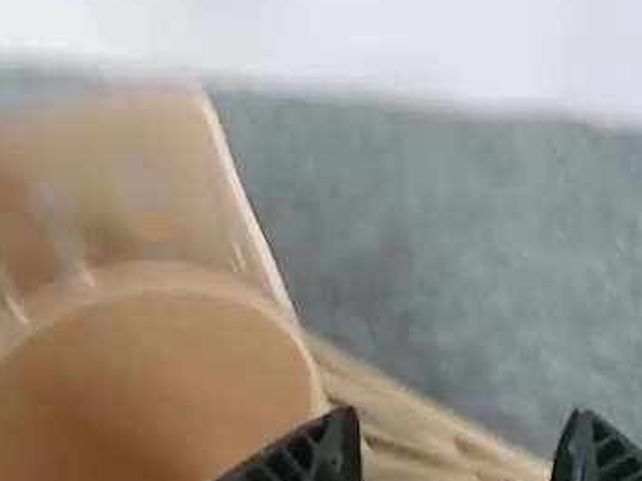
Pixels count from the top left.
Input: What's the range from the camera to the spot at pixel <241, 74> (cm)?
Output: 52.3
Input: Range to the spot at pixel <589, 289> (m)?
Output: 0.404
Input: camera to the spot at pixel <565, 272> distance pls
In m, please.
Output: 0.412
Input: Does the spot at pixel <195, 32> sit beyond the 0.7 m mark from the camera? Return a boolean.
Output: false
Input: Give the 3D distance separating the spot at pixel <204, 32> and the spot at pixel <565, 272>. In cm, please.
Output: 25.3
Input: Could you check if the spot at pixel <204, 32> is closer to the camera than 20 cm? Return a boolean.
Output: false
